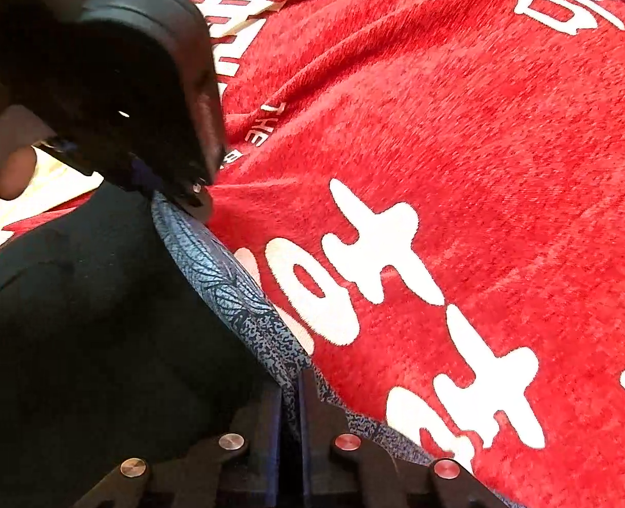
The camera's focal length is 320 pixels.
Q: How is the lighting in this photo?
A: Bright on the fabric, dark at upper left.
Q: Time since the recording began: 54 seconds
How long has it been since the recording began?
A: It has been 54 seconds since the recording began.
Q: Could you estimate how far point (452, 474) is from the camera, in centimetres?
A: 5.6 centimetres
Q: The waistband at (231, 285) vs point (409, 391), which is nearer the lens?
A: the waistband at (231, 285)
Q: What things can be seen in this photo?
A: A red fabric with white lettering, a black garment with a patterned grey-blue band, a dark device at the upper left, part of a finger, and black gripper jaws.
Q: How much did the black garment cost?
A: The photo doesn't show a price, so I can't tell what it cost.
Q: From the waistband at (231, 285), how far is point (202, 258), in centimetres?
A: 2.0 centimetres
